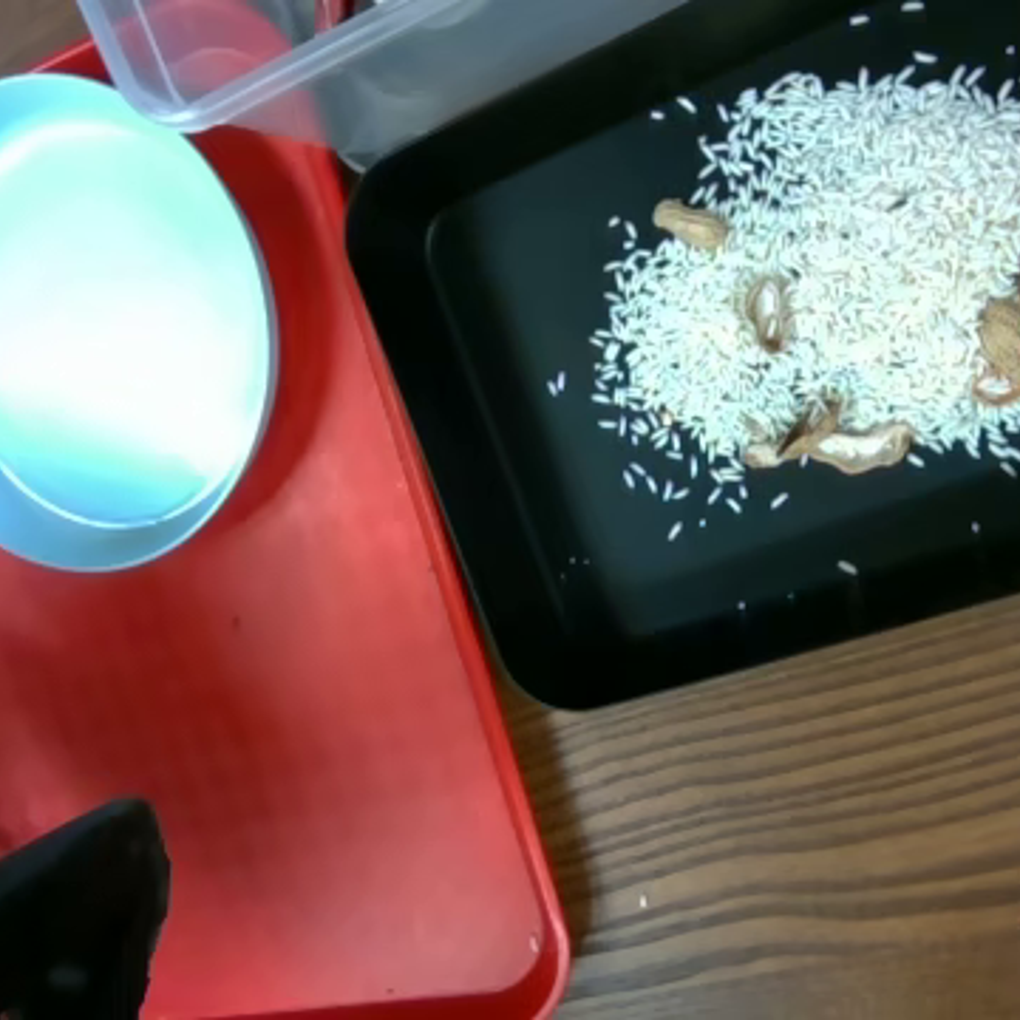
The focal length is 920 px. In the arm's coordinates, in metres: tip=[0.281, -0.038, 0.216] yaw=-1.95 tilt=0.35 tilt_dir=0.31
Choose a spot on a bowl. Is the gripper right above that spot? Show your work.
Bowl: pixel (72, 313)
Going straight down, the gripper lands at: (753, 509)
Error right in the image ≈ -0.268 m
Error up in the image ≈ 0.068 m
Image right, in the arm's axes = (cos(yaw), sin(yaw)) = (cos(-1.95), sin(-1.95)) = (-0.370, -0.929)
Image up, in the arm's axes = (-sin(yaw), cos(yaw)) = (0.929, -0.370)
Move = error right × image right + error up × image up = -0.268 × (-0.370, -0.929) + 0.068 × (0.929, -0.370) = (0.162, 0.224) m
Target = tip + move = (0.281, -0.038) + (0.162, 0.224) = (0.443, 0.186) m
Distance to move = √(0.162² + 0.224²) = 0.276 m
Lined up (within 0.02 m)? 0.276 ≥ 0.02, so no
